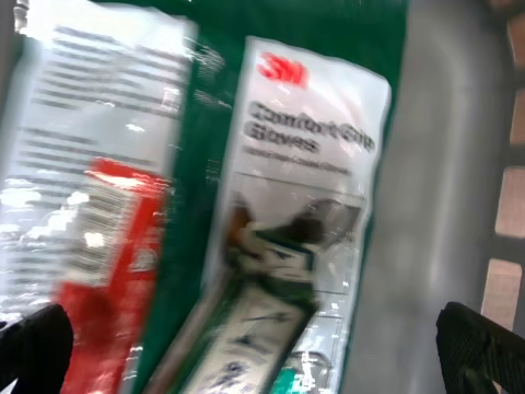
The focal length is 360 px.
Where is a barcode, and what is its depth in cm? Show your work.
Location: (101, 218)
Opposite edges: (89, 283), (108, 185)
Apparent size = √((108 − 89)² + (283 − 185)²) = 100 px
Real size ≈ 3.3 cm
Distance = focal length × real size ÷ apparent size = 360 × 3.3 ÷ 100 = 11.9 cm
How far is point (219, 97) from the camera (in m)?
0.13
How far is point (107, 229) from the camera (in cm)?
11.9
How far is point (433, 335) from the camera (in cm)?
15.2
